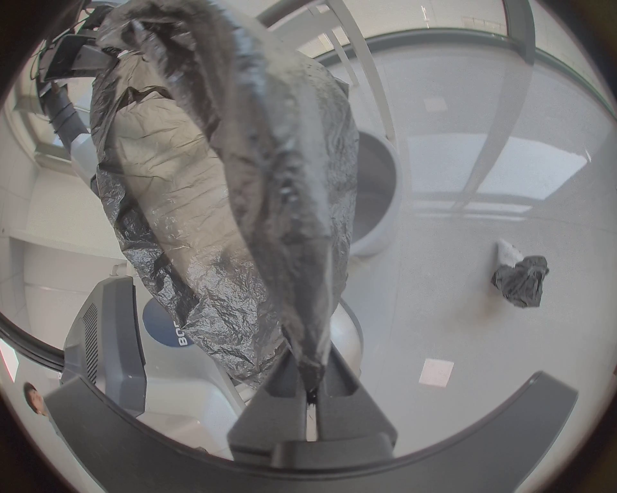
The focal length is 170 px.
is the point at (454, 168) behind the point at (351, 331) depth-wise
[A] No
[B] Yes
[B] Yes
Estimate the distance from the camera to the point at (430, 315).
[A] 45.1 cm
[B] 32.1 cm
[B] 32.1 cm
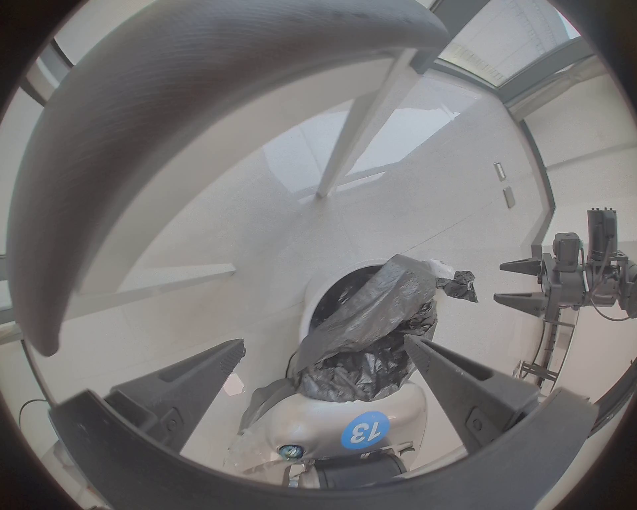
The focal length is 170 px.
is the point at (235, 196) behind the point at (352, 367) depth-wise
[A] Yes
[B] No
[A] Yes
Estimate the distance from the camera to the point at (192, 318).
[A] 9.2 cm
[B] 4.4 cm
[C] 41.3 cm
[D] 19.5 cm
[C] 41.3 cm
